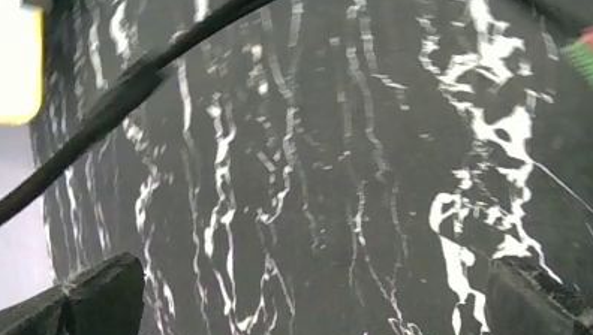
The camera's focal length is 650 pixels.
Question: Where along the depth axis is pixel 580,138, counting from the camera, in meters?
Answer: 0.244 m

Question: I'd like the distance from the camera to pixel 354,141. (in meters)
Answer: 0.343 m

Question: Along the viewing direction, how far away is pixel 244,111, in meters?
Answer: 0.417 m

Question: what is distance of pixel 381,204 to the camera
(in meters)
Answer: 0.332 m

Question: what depth is pixel 544,20 at
(in meters)
Answer: 0.251 m

Question: the camera and pixel 358,298 less than 0.6 m apart? Yes or no?
Answer: yes

Question: distance from camera to pixel 423,213, in meters?
Answer: 0.311 m

